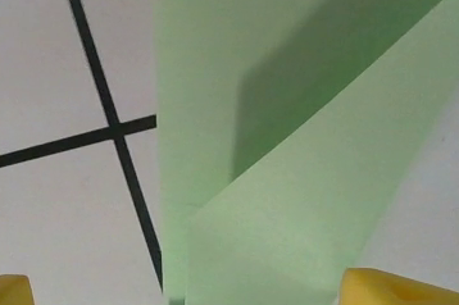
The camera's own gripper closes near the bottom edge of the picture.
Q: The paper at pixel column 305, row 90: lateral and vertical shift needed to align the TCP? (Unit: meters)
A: 0.034 m to the right and 0.017 m up
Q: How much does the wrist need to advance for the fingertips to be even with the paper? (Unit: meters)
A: 0.058 m
